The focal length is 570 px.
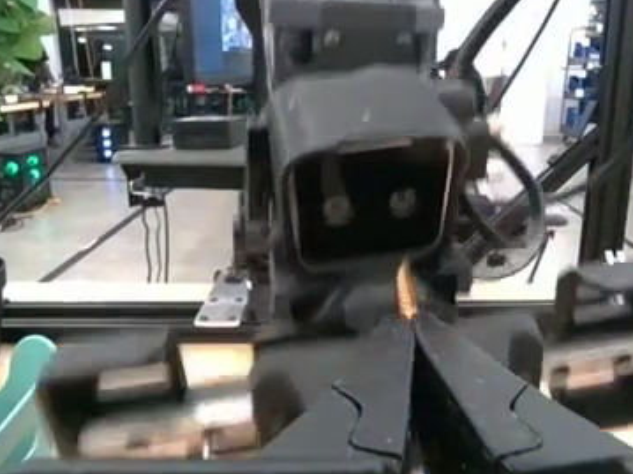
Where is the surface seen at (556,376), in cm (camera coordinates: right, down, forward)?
(7.1, 4.1, 16.5)

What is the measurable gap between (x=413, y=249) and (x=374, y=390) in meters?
0.10

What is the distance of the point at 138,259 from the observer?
3469 mm

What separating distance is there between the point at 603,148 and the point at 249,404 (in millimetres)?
526

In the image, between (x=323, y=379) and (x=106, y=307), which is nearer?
(x=323, y=379)

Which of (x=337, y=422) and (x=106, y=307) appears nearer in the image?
(x=337, y=422)

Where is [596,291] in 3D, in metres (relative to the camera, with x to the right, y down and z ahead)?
(0.080, 0.016, 0.158)

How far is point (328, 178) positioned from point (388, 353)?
0.07 m

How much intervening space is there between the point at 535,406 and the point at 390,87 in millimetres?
108

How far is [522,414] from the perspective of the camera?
65mm

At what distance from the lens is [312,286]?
0.544 feet

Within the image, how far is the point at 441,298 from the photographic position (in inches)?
6.65

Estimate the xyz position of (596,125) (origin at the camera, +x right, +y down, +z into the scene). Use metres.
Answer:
(0.284, -0.112, 0.559)

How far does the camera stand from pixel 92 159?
6040 mm

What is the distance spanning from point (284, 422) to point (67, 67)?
6.00 metres

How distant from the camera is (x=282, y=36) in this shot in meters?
0.20

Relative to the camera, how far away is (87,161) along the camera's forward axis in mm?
6031

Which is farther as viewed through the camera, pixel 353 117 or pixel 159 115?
pixel 159 115

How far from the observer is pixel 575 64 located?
477.4 centimetres

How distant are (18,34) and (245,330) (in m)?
0.35

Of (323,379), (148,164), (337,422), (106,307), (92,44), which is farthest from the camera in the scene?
(92,44)

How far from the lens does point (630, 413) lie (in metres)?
0.17

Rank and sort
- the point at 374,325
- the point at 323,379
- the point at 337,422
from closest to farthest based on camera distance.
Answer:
the point at 337,422, the point at 323,379, the point at 374,325
